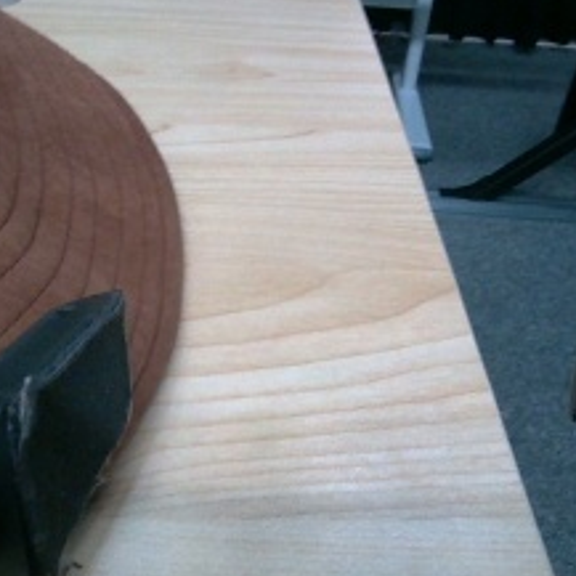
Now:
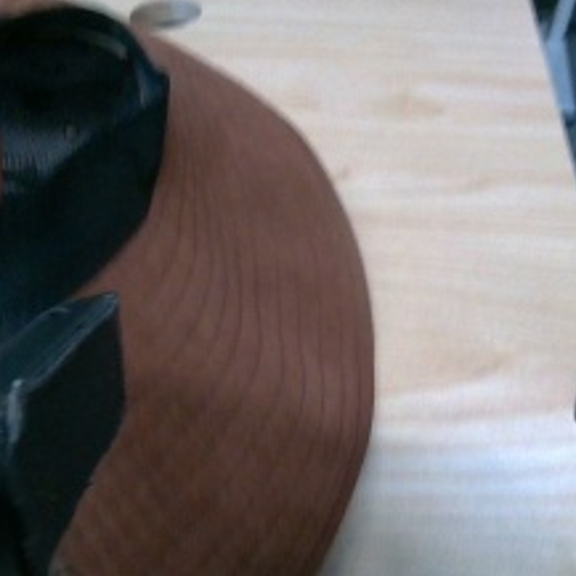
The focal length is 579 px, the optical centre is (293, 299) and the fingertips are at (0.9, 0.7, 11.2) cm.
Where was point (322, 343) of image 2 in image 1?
[120, 270]
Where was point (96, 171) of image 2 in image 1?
out of view
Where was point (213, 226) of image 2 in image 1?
out of view
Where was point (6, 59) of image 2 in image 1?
out of view
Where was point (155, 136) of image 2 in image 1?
out of view
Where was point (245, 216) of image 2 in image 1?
[35, 149]
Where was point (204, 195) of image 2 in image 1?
out of view
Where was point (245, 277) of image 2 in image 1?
[23, 198]
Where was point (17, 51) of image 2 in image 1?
out of view
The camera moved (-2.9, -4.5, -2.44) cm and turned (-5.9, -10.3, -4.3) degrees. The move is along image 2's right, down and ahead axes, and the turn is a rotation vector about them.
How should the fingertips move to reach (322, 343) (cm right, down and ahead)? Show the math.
In image 1: (120, 270)
Lens distortion: small
With the camera's turn undone = (120, 270) rotated by (5.9, 10.3, 4.3) degrees = (232, 203)
Parallax in y = 203 - 343 = -140 px
Pixels from centre = 203 - 299 = -96 px
Depth = (focal length * move down - pixels from centre * move ahead) / parallax = (579 * (-4.5) - (-96) * (-2.44)) / (-140) = (-2605.5 - 234.24) / (-140) = -2839.74 / (-140) = 20.3 cm
Right of the camera = (x - centre x) * depth / focal length = (322 - 293) * 20.3 / 579 = 1.0 cm
Down from the camera = (y - centre y) * depth / focal length = (343 - 299) * 20.3 / 579 = 1.5 cm
Offset = (right, down, depth) - fingertips = (1.0, 1.5, 20.3) - (0.9, 0.7, 11.2) = (0.1, 0.8, 9.1) cm
Between the fingers? no
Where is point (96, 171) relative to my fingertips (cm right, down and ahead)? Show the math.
In image 1: out of view, so can't triangulate
Depth by eye ~ 16.5 cm
Right of the camera = (x - centre x) * depth / focal length = (96 - 293) * 16.5 / 579 = -5.6 cm
Down from the camera = (y - centre y) * depth / focal length = (171 - 299) * 16.5 / 579 = -3.6 cm
Offset = (right, down, depth) - fingertips = (-5.6, -3.6, 16.5) - (0.9, 0.7, 11.2) = (-6.5, -4.3, 5.3) cm
Between the fingers? no
